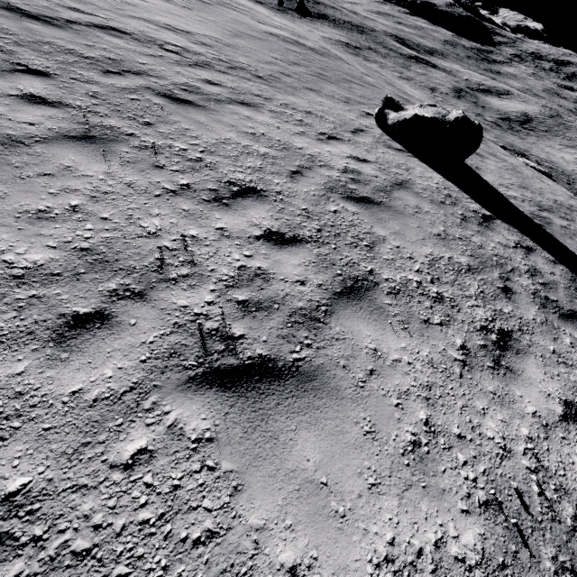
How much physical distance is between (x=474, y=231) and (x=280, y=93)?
656 cm

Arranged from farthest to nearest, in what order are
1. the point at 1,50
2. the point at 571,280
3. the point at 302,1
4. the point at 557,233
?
the point at 302,1, the point at 557,233, the point at 571,280, the point at 1,50

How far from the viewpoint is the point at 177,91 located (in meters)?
6.00

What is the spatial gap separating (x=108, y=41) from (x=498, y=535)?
10515 millimetres

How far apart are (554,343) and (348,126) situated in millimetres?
7228

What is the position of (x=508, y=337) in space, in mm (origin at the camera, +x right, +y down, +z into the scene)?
(3005, 673, 3949)

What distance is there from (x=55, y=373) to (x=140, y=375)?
529 mm

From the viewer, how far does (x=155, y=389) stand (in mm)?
2119

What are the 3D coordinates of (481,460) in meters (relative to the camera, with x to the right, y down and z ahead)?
(1.72, 1.53, 2.57)

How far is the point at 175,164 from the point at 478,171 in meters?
9.57

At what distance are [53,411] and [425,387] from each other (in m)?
3.09

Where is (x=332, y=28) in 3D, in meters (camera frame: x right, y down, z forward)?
(11.59, -68.97, 76.50)

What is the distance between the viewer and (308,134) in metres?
6.82

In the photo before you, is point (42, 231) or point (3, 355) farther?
point (42, 231)

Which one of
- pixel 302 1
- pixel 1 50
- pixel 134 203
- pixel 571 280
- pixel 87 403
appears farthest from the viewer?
pixel 302 1

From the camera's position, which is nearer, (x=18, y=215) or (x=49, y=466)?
(x=49, y=466)

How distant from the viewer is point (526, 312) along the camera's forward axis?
15.0 feet

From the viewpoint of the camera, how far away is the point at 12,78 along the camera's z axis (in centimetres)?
436

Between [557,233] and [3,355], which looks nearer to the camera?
[3,355]

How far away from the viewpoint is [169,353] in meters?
2.33

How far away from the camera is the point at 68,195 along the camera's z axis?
3127 mm

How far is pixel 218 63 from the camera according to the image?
27.5 ft

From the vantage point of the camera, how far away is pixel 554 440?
300 centimetres
